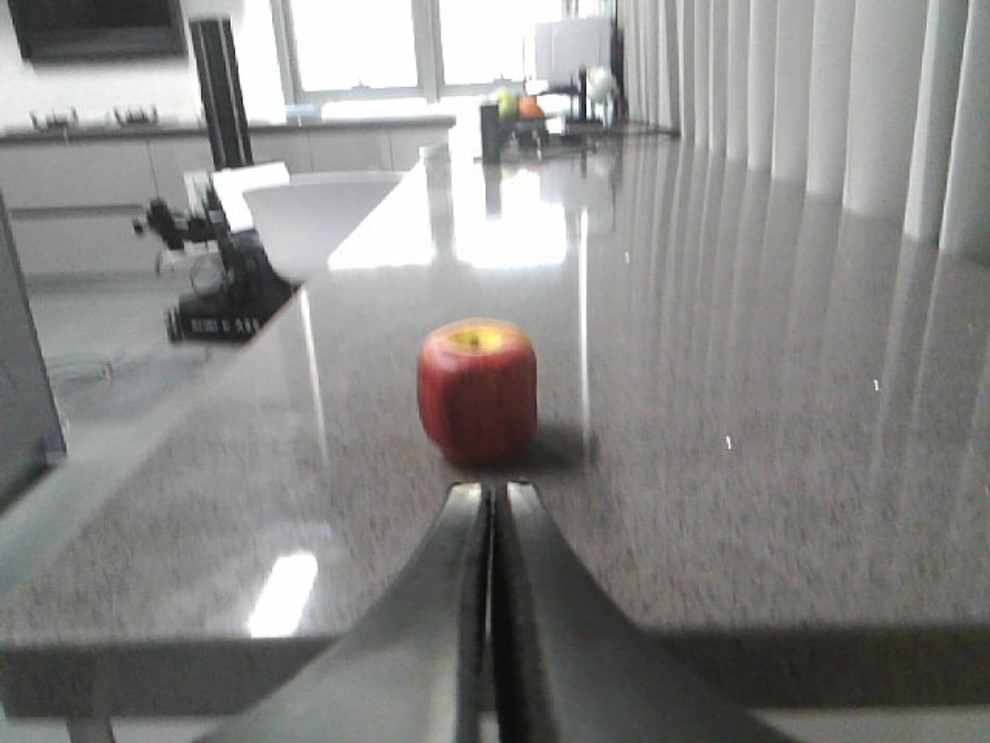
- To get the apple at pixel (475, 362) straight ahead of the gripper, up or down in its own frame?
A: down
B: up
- A
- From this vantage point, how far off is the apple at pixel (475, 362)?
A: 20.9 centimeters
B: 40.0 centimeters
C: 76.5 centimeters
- B
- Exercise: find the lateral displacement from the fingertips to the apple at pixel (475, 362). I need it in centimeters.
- Left by 0.5 centimeters
